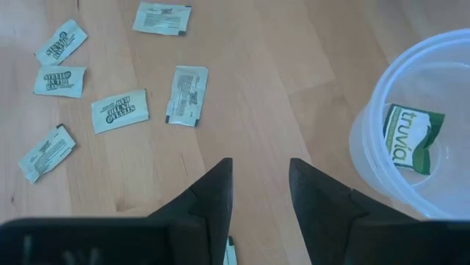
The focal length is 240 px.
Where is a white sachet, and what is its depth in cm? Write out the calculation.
Pixel: (69, 37)
Endpoints: (40, 62), (79, 27)
Apparent span = sqrt((79 - 40)**2 + (62 - 27)**2) = 52 px
Actual span ~ 6.0 cm
Distance = focal length * actual span / apparent span = 240 * 6.0 / 52 = 27.7 cm
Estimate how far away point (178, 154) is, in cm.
22.9
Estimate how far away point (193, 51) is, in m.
0.25
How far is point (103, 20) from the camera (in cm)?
27.4
